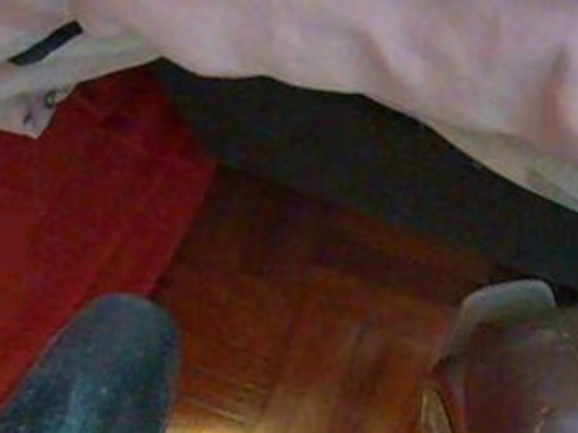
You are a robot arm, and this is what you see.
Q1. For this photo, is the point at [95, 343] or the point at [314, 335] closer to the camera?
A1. the point at [95, 343]

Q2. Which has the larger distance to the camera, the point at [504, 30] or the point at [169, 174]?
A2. the point at [169, 174]

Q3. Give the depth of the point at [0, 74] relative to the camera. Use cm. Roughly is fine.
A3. approximately 28 cm

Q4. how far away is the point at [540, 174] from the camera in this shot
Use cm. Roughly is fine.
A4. approximately 27 cm

